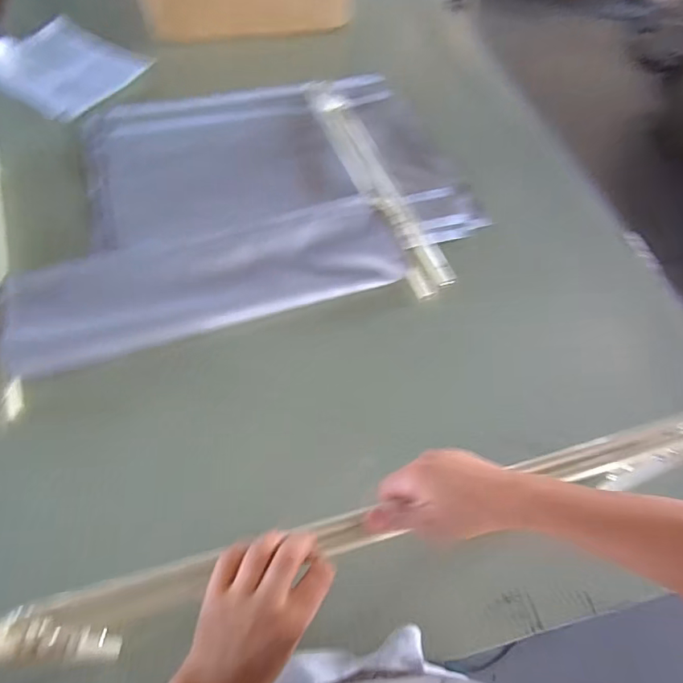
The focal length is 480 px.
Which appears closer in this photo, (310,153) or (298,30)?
(310,153)

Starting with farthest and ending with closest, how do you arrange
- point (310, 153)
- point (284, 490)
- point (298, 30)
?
point (298, 30) > point (310, 153) > point (284, 490)

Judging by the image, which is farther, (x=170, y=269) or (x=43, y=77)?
(x=43, y=77)

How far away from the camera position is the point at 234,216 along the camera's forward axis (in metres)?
0.869

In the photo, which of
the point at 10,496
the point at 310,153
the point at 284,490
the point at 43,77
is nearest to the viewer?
the point at 10,496

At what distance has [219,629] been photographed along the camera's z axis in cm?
32.8

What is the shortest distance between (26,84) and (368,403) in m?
1.005

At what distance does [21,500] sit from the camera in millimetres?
633

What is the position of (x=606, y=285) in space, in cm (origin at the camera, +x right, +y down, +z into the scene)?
(54.9, -11.6, 100.0)

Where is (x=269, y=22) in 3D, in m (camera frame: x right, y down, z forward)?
(-0.191, -0.850, 1.277)

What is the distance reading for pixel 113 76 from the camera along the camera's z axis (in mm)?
1078

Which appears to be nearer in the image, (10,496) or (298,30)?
(10,496)

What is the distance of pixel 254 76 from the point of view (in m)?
1.313

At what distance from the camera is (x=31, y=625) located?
0.349m

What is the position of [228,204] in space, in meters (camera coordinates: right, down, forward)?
(-0.209, -0.251, 0.878)

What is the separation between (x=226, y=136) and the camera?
0.955 meters

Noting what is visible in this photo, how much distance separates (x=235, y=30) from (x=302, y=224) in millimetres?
765

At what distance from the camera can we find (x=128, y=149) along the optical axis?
89.2 cm

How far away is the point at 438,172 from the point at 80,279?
718 millimetres

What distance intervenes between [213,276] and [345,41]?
90.1 cm

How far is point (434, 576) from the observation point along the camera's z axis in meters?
0.589

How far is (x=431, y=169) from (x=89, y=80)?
2.582 ft

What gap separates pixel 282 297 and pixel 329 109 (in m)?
0.452
